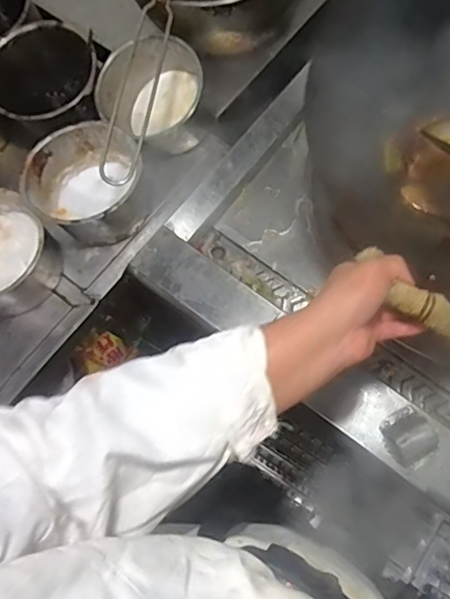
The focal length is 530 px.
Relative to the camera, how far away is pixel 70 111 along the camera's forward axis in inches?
28.98

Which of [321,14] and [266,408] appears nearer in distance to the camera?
[266,408]

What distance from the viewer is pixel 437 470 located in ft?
1.990

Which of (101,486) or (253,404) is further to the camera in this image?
(253,404)

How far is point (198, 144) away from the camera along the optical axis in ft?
2.586

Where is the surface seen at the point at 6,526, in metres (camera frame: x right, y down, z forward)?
(-0.108, 0.115, 0.296)

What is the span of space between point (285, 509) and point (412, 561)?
0.347 m

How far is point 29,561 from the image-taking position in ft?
0.926

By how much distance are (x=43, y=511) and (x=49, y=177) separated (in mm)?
547

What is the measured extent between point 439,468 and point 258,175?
0.486 metres

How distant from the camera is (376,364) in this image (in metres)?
0.702

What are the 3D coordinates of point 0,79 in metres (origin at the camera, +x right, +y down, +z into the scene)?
(-0.305, -0.310, 0.779)

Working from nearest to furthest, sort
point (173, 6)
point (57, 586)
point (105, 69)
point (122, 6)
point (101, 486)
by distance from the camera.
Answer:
point (57, 586)
point (101, 486)
point (173, 6)
point (105, 69)
point (122, 6)

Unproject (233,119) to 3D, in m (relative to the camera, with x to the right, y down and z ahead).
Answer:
(0.017, -0.275, 0.793)

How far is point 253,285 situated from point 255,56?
0.351 m

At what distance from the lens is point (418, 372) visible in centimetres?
68.8

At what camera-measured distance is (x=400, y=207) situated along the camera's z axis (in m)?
0.661

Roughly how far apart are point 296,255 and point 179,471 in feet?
1.446

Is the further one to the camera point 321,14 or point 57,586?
point 321,14

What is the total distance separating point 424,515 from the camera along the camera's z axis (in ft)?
4.333

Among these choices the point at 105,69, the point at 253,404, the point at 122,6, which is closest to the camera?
the point at 253,404

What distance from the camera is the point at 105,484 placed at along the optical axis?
333mm

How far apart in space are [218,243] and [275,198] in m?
0.109
